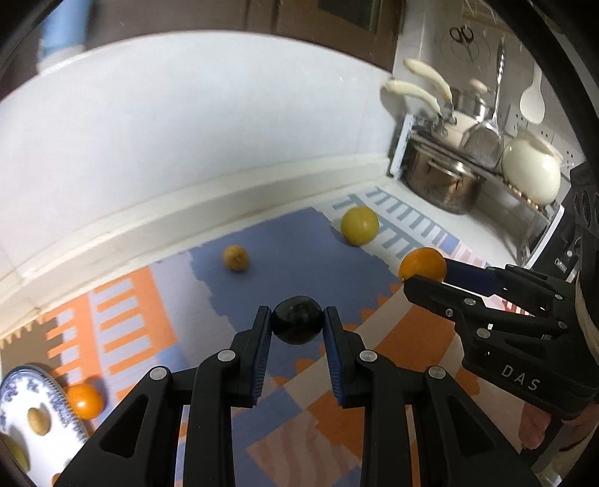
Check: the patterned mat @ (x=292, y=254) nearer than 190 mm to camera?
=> nope
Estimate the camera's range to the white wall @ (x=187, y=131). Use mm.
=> 204 mm
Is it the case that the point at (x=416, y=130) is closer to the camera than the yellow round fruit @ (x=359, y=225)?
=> nope
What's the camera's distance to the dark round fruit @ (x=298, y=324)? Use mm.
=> 108 mm
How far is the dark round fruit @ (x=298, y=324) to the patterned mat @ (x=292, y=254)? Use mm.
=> 163 mm
